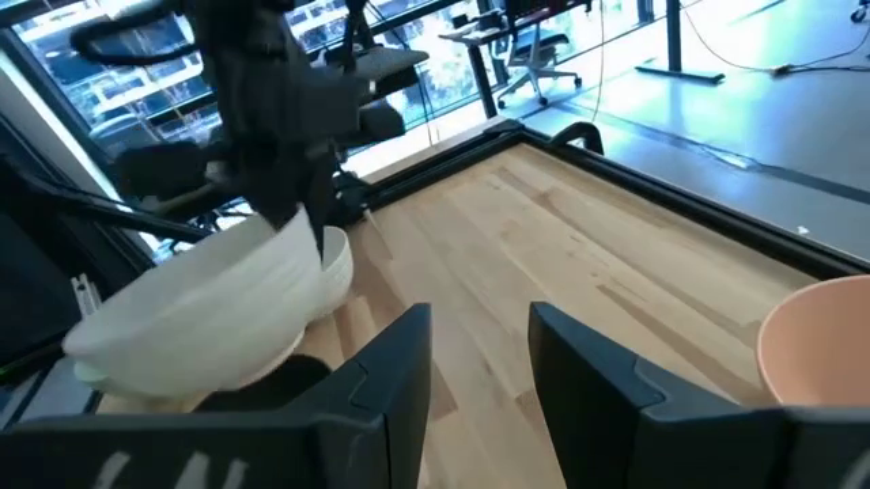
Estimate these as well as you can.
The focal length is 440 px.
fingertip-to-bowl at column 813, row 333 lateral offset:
Right: 22.8 centimeters.
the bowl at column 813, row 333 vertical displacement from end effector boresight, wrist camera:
Down: 9.5 centimeters.
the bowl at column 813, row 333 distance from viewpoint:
28.2 centimeters.
